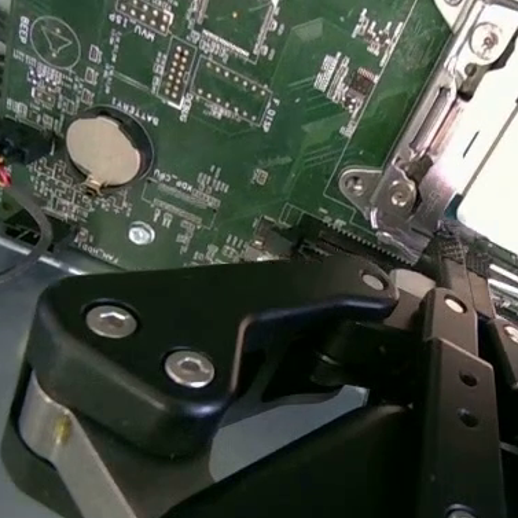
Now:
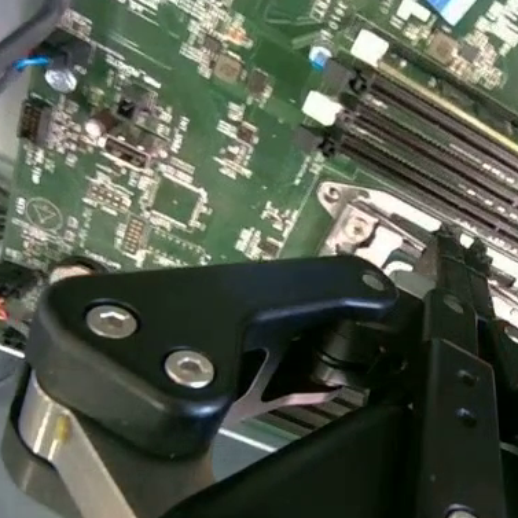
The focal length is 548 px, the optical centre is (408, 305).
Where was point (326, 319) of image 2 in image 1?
on the gripper
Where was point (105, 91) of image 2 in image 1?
out of view
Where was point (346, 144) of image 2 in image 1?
out of view
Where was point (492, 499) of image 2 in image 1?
on the gripper
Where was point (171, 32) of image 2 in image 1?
out of view
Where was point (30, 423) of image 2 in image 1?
on the gripper
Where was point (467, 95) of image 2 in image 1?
out of view
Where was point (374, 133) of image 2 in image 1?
out of view
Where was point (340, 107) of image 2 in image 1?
out of view
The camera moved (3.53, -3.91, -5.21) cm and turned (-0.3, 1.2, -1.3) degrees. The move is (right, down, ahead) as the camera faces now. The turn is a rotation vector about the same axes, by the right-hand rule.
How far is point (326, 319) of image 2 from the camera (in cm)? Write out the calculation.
In image 1: it moves with the camera, so can't triangulate
Estimated depth ≈ 10.2 cm
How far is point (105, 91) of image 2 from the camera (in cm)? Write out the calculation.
In image 1: out of view, so can't triangulate
Estimated depth ≈ 16.6 cm
